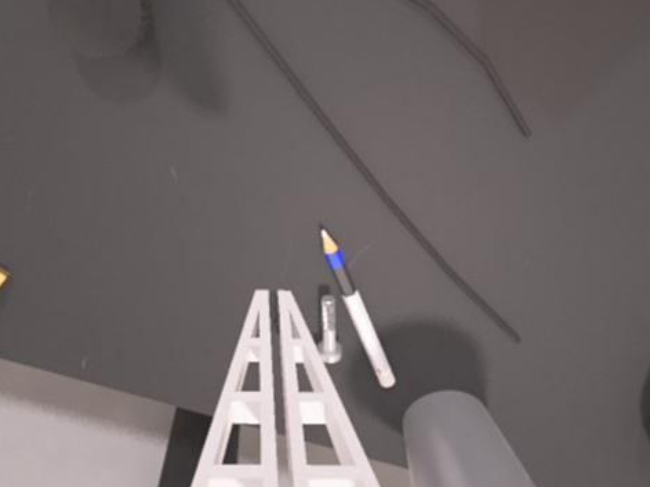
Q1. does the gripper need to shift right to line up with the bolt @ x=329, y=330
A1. yes

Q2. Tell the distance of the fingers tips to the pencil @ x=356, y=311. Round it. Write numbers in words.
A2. twelve centimetres

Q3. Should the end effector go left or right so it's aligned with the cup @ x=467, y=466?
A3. right

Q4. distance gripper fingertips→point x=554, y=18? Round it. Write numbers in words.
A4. nineteen centimetres

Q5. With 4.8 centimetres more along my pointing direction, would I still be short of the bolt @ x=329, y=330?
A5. yes

